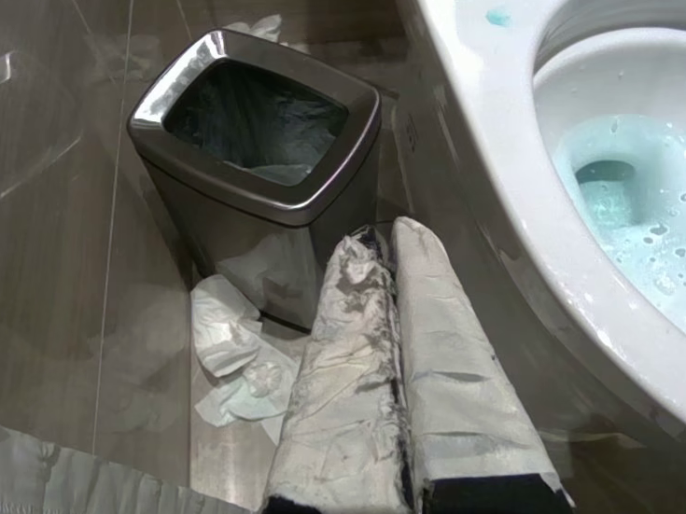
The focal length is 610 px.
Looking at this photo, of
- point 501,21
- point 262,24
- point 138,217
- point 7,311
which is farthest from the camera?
point 262,24

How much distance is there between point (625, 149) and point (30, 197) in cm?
54.9

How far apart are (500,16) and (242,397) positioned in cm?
50.4

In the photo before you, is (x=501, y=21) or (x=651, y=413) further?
(x=501, y=21)

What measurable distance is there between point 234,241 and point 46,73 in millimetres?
255

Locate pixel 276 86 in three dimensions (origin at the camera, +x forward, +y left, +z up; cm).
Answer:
(66.6, 7.1, 18.6)

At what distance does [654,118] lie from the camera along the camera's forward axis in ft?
2.00

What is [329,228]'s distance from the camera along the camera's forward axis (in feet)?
2.01

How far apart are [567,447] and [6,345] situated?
63.4cm

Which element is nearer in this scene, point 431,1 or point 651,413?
point 651,413

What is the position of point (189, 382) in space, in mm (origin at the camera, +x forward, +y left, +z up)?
(749, 190, -156)

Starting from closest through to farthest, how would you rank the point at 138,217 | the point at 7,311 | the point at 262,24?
1. the point at 7,311
2. the point at 138,217
3. the point at 262,24

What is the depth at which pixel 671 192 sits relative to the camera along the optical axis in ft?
2.02

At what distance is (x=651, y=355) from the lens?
1.163 feet

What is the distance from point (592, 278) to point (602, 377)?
6.1 centimetres

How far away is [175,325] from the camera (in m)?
0.73

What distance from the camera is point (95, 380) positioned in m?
0.47

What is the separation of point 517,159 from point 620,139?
25.6cm

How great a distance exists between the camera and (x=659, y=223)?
610 millimetres

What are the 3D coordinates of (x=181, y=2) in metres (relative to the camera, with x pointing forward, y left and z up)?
(0.997, 0.262, 0.415)

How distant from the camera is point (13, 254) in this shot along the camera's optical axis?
369mm

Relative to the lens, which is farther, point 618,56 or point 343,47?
point 343,47

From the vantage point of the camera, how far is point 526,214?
400 mm
